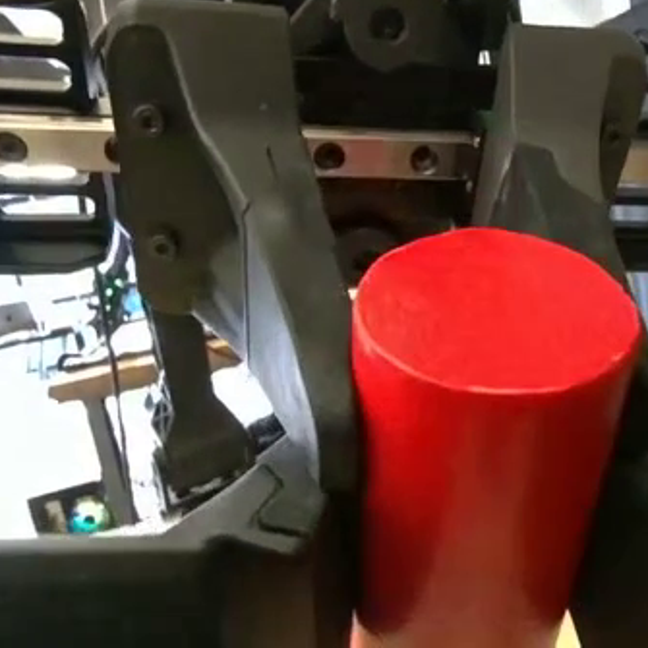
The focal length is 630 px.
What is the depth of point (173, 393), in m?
0.527
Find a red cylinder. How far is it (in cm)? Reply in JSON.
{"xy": [496, 325], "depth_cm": 6.1}
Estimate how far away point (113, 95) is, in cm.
10.4
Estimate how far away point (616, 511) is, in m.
0.070
